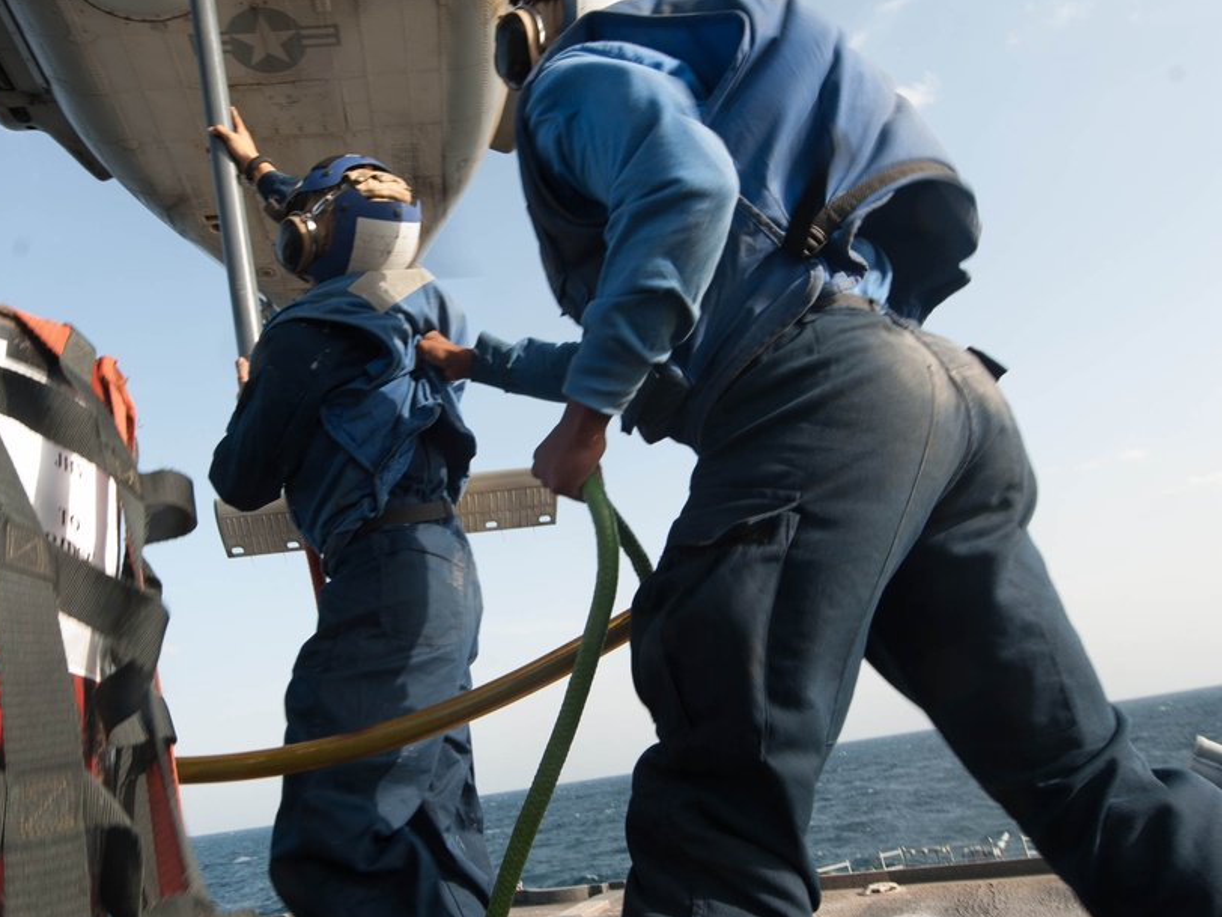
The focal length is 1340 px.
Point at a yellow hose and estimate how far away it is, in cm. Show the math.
Pixel: (399, 723)
Edges: (187, 786), (625, 642)
Size in the image = √((625 − 187)² + (786 − 642)²) = 461 px
Physical size ≈ 65.5 cm
Distance = focal length × physical size ÷ size in the image = 1340 × 65.5 ÷ 461 = 190.4 cm
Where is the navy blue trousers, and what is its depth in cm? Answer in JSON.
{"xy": [404, 801], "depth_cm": 193.5}
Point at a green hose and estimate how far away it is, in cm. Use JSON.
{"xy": [510, 860], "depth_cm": 158.4}
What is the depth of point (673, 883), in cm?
132.9
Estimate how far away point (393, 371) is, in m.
2.222
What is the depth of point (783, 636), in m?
1.366
